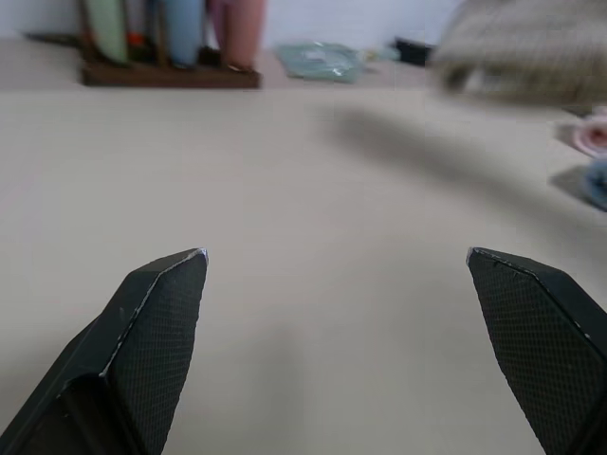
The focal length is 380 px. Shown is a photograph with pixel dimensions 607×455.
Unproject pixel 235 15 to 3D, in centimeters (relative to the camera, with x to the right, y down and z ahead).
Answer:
(-7.9, -24.9, 43.2)

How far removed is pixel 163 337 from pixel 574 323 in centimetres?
7.4

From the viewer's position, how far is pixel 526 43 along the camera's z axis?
10.56 inches

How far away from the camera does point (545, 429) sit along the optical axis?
0.069 metres

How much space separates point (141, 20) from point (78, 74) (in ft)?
0.317

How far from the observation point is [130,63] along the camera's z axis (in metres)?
0.420

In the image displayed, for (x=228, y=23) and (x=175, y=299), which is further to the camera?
(x=228, y=23)

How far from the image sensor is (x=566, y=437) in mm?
64

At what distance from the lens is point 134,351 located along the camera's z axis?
6.2cm

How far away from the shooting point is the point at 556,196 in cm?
37.6

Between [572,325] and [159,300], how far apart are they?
0.242 ft

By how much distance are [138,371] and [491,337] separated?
0.257 ft

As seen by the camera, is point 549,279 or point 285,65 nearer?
point 549,279

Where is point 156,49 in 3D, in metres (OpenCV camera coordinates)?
(-0.174, -0.214, 0.441)

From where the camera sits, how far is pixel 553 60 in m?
0.259

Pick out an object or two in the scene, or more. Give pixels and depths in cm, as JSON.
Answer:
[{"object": "towel", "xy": [523, 47], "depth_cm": 26.9}]

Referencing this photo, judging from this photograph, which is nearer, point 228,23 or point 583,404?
point 583,404

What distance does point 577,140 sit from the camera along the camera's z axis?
0.526 metres
